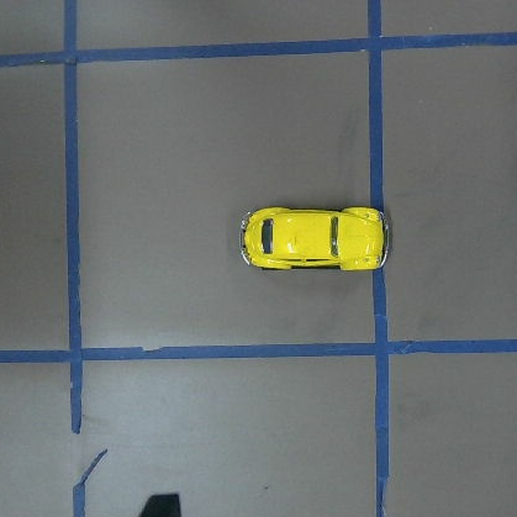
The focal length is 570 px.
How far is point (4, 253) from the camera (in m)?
0.464
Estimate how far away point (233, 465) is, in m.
0.461
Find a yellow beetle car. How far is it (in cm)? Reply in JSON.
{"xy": [280, 237], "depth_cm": 42.5}
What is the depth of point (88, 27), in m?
0.458
